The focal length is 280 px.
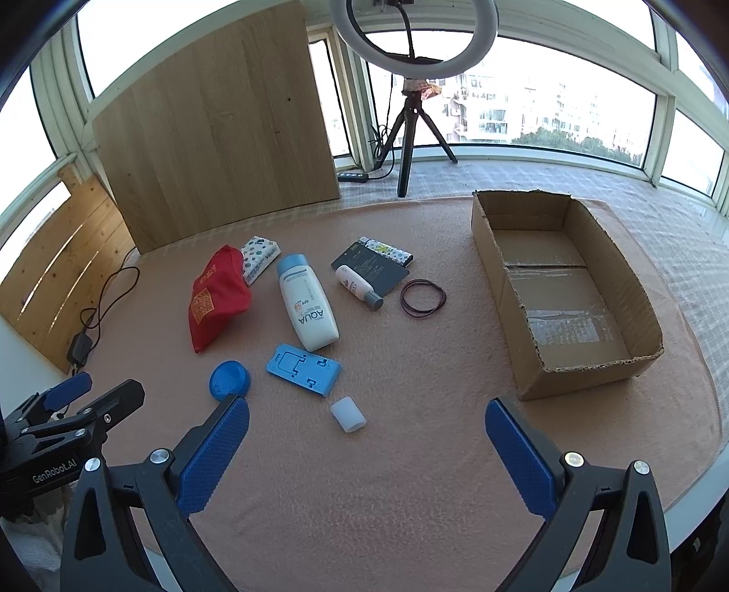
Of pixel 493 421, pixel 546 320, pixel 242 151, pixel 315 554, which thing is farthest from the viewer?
pixel 242 151

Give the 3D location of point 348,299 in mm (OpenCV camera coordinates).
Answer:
(-20, -19, 329)

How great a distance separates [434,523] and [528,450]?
6.42 inches

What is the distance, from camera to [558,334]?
0.818ft

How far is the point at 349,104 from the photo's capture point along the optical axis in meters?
0.427

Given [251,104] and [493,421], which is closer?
[493,421]

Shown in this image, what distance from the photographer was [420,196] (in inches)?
17.77

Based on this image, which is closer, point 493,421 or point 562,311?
point 493,421

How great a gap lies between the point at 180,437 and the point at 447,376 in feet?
0.990

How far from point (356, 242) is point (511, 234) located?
22.3cm

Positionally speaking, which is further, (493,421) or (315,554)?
(315,554)

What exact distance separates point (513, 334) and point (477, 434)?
0.096m

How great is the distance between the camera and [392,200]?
0.449m

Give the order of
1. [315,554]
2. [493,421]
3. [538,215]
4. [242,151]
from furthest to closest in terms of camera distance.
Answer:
[242,151], [538,215], [315,554], [493,421]

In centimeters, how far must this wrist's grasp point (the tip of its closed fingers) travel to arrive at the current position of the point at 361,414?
11.9

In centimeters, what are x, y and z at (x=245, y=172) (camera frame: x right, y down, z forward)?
(-22.5, -26.8, 44.2)

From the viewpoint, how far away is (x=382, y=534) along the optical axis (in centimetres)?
17.6

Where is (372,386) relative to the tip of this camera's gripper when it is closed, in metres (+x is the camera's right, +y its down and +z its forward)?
(0.004, 0.030, 0.130)

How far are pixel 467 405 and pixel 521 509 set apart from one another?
110 millimetres

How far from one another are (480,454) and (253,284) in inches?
13.72

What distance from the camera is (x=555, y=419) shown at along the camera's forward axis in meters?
0.204

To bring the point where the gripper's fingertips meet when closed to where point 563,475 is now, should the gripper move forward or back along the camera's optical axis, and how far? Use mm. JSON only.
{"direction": "back", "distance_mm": 74}

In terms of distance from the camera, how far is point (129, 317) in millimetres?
402

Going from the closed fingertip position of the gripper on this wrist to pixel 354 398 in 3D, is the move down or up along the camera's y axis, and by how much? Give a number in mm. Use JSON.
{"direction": "down", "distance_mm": 40}

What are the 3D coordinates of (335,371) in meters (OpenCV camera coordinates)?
(-0.030, 0.053, 0.269)

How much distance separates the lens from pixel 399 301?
31.6 centimetres

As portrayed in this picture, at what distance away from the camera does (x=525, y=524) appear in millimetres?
155
